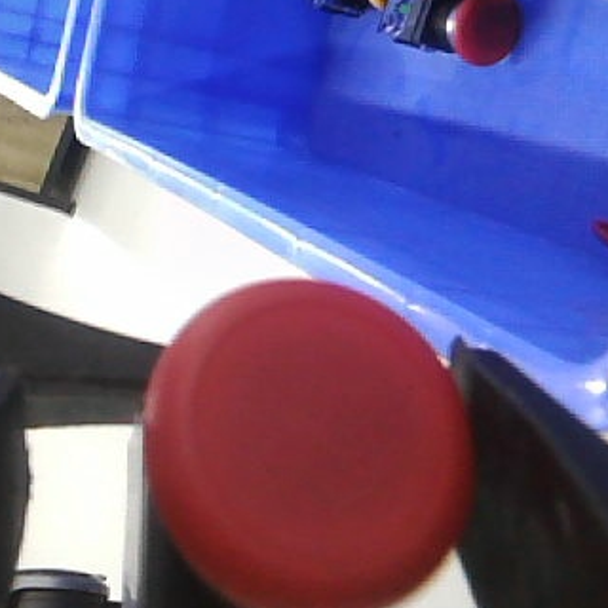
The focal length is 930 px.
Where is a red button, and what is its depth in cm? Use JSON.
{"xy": [310, 456], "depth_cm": 10.1}
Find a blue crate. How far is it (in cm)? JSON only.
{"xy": [430, 181], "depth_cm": 50.9}
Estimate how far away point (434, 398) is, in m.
0.11
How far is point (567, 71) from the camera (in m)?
0.44
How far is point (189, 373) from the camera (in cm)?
10.4
